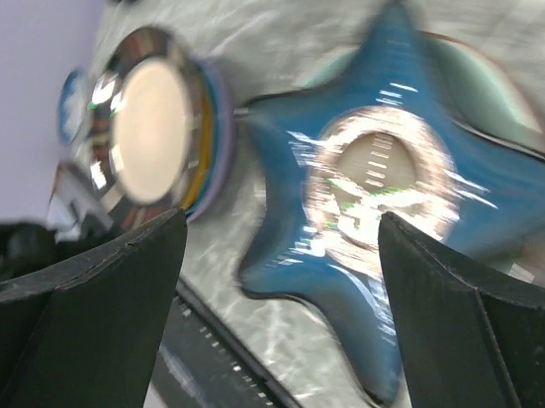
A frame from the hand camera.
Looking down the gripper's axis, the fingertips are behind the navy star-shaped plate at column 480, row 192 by 3.7 cm.
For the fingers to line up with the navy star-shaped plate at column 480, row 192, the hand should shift 10.0 cm to the right.
